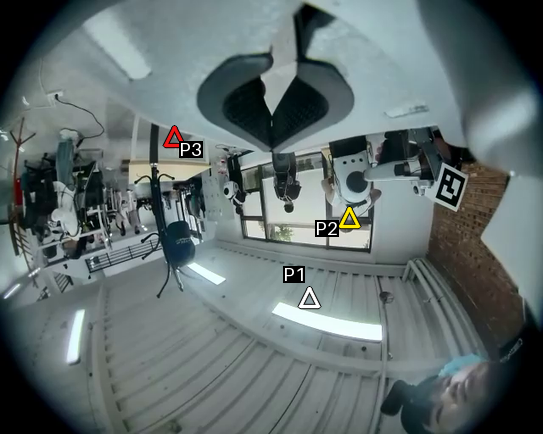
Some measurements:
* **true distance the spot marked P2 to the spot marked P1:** 1.49m
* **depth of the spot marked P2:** 1.12m
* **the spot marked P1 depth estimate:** 1.81m
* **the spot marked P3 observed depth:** 1.69m
